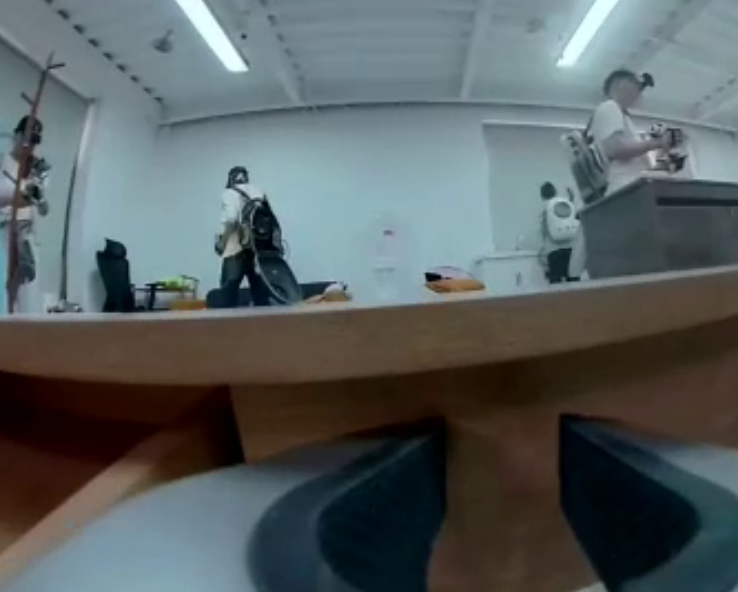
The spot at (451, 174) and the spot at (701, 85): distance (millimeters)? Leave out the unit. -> 3540
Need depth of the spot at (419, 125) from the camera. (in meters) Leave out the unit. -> 3.526
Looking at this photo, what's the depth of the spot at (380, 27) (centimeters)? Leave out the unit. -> 253.9
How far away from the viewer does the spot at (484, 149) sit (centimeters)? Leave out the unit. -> 344.6
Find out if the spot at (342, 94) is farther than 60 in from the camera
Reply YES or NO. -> YES.
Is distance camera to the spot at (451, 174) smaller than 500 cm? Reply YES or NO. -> YES.
